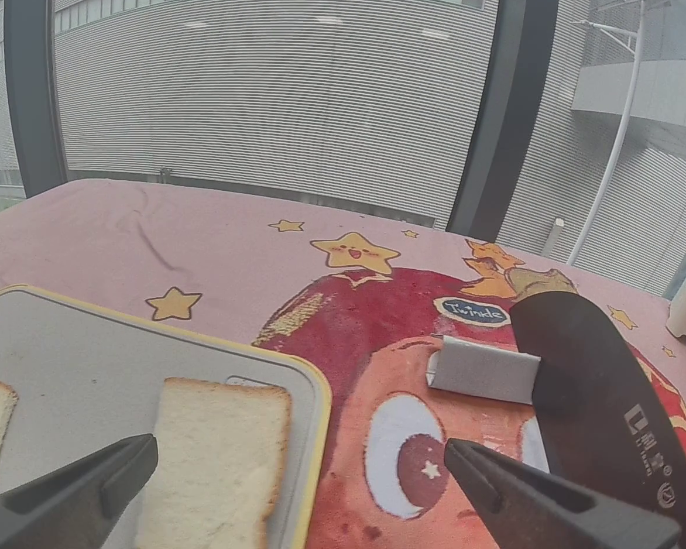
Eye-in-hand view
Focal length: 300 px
* **camera-nearest of the spot at [366, 75] and the spot at [268, 496]:** The spot at [268, 496]
* **the spot at [179, 459] ↔ the spot at [268, 496] distance:** 36mm
* **range to the spot at [179, 459]:** 90mm
* **the spot at [554, 408] vs the spot at [456, 469] farther:** The spot at [554, 408]
* **direct distance the spot at [554, 408]–the spot at [43, 448]:** 244mm
